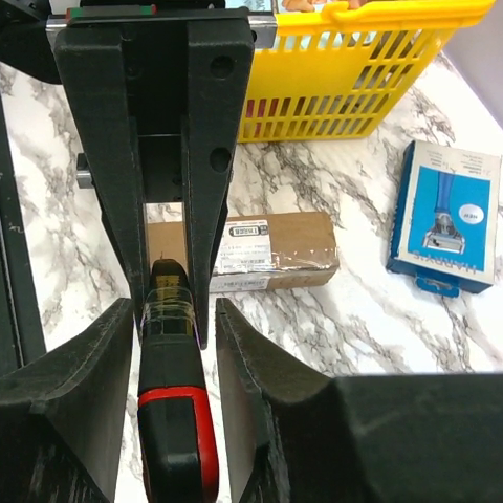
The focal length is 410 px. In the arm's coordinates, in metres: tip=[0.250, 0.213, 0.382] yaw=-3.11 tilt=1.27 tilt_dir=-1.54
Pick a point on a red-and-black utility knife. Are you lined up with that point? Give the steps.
Red-and-black utility knife: pixel (177, 434)
Going straight down, the gripper lands at: (195, 391)
Gap right in the image ≈ 0.004 m
Gap up in the image ≈ -0.042 m
Image right, in the arm's axes = (cos(yaw), sin(yaw)) = (cos(-3.11), sin(-3.11)) = (-1.000, -0.032)
Image up, in the arm's axes = (-sin(yaw), cos(yaw)) = (0.032, -1.000)
Move = gap right × image right + gap up × image up = 0.004 × (-1.000, -0.032) + (-0.042) × (0.032, -1.000) = (-0.005, 0.042) m
New position = tip + move = (0.250, 0.213) + (-0.005, 0.042) = (0.245, 0.255) m
Distance to move = √((-0.005)² + 0.042²) = 0.042 m
Lined up (within 0.02 m)? 0.042 ≥ 0.02, so no
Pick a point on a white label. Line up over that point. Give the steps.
White label: pixel (244, 252)
Going straight down, the gripper lands at: (195, 391)
Gap right in the image ≈ 0.060 m
Gap up in the image ≈ 0.144 m
Image right, in the arm's axes = (cos(yaw), sin(yaw)) = (cos(-3.11), sin(-3.11)) = (-1.000, -0.032)
Image up, in the arm's axes = (-sin(yaw), cos(yaw)) = (0.032, -1.000)
Move = gap right × image right + gap up × image up = 0.060 × (-1.000, -0.032) + 0.144 × (0.032, -1.000) = (-0.055, -0.146) m
New position = tip + move = (0.250, 0.213) + (-0.055, -0.146) = (0.195, 0.067) m
Distance to move = √((-0.055)² + (-0.146)²) = 0.156 m
Lined up before moving (within 0.02 m)? 0.156 ≥ 0.02, so no
